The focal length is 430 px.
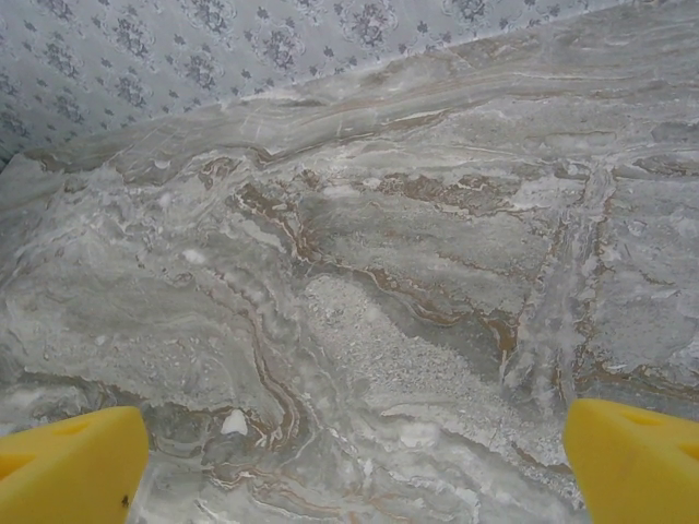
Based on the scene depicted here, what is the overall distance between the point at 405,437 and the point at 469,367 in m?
0.060

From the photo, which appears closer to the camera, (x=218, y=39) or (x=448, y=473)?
(x=448, y=473)

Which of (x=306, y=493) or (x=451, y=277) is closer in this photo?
(x=306, y=493)

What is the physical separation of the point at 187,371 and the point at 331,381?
0.416 ft

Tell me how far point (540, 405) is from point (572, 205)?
0.154m

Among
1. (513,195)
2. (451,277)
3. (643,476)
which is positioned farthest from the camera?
(513,195)

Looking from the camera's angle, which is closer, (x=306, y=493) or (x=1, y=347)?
(x=306, y=493)

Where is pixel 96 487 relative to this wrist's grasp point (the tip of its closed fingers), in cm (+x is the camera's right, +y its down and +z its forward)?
(-4.8, 0.6, -1.6)

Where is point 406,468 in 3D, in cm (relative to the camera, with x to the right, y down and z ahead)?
(3.4, 12.4, 25.5)

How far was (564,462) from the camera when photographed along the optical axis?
233 mm

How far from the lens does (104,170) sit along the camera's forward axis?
566 mm

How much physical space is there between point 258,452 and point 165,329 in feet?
0.498

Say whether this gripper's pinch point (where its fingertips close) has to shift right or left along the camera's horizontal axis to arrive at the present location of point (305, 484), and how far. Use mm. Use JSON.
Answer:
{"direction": "left", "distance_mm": 30}

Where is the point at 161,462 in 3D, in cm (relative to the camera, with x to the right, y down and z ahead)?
(-13.8, 14.6, 30.8)

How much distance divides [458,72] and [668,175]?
9.00 inches

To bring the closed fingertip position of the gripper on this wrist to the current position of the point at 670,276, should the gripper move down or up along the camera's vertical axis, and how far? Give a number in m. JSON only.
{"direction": "up", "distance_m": 0.026}

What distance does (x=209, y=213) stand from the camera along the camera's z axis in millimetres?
446

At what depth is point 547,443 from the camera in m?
0.240

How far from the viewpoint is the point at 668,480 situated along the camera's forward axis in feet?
0.211

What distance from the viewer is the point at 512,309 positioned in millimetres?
289

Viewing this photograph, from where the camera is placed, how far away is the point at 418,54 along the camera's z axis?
486mm

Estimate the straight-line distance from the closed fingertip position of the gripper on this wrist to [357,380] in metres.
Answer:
0.208

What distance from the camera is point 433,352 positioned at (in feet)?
0.953

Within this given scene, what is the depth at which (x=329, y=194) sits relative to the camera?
15.97 inches

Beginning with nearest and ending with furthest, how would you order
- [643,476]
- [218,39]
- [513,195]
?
[643,476]
[513,195]
[218,39]

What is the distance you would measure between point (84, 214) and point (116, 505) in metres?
0.532

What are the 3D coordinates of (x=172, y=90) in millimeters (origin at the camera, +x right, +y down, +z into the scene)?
(-247, -238, 584)
